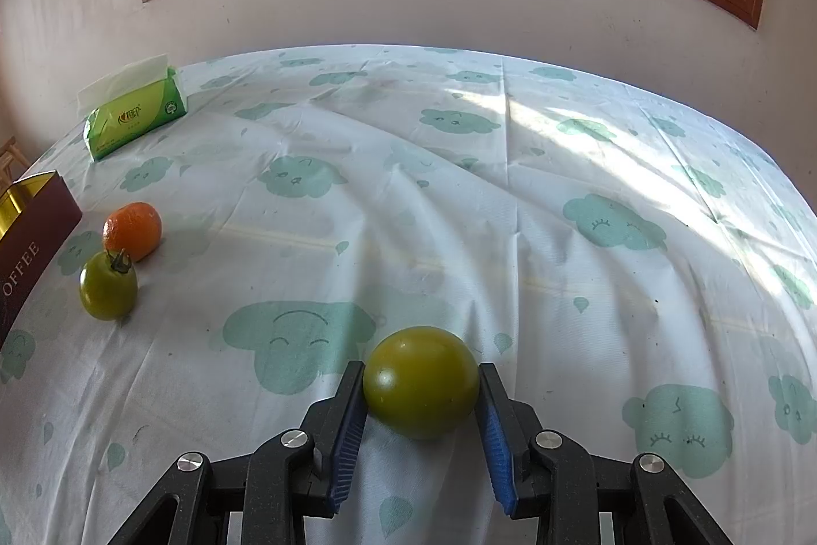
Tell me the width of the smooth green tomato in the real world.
1.4 inches
